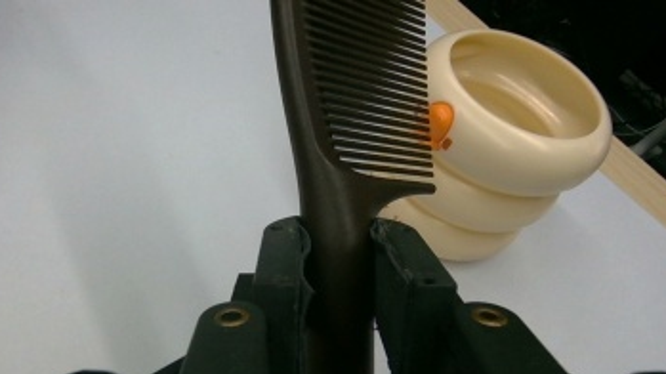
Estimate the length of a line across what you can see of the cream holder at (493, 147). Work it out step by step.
True size ~ 12.1 cm
Edges: (473, 258), (534, 42)
Size in the image = sqrt((534 - 473)**2 + (258 - 42)**2) = 224 px
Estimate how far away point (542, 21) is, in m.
1.69
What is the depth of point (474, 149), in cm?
18.0
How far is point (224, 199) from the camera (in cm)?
24.9
